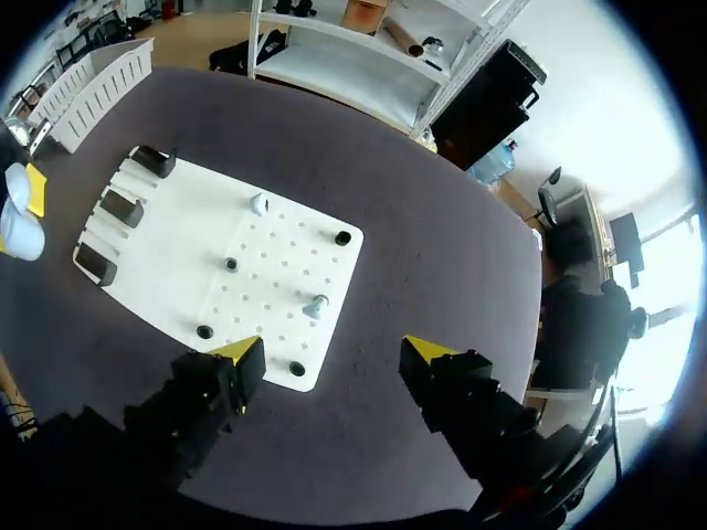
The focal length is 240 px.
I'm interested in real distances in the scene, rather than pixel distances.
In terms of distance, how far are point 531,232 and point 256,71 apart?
1.625 m

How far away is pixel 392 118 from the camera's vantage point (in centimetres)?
117.8

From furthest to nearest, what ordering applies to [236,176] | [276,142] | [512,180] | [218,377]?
[512,180] > [276,142] > [236,176] > [218,377]

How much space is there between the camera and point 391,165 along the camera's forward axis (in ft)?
0.904

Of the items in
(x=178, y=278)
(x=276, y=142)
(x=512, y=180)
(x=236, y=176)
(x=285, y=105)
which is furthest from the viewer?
(x=512, y=180)

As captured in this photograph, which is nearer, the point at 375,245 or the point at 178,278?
the point at 178,278

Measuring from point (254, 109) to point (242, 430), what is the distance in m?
0.358

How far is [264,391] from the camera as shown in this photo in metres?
0.170

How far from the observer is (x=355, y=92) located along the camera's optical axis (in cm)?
116.7

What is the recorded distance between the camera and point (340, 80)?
1172 mm

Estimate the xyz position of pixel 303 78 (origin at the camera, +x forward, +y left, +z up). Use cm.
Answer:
(109.7, 21.9, 108.0)

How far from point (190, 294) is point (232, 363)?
0.124m

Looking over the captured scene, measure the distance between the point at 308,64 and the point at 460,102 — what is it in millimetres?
1013

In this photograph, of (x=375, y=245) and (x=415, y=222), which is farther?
(x=415, y=222)

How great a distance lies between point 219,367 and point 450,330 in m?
0.242

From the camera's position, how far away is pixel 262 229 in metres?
0.201

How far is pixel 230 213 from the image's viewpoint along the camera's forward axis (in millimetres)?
196

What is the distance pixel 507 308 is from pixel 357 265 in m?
0.249

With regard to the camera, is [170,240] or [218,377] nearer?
[218,377]

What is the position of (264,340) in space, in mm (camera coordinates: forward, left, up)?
(177, 62, -69)

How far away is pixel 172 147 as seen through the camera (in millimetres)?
201

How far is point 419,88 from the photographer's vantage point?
1.305 m

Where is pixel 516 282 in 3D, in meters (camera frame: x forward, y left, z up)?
(0.298, -0.286, -0.040)
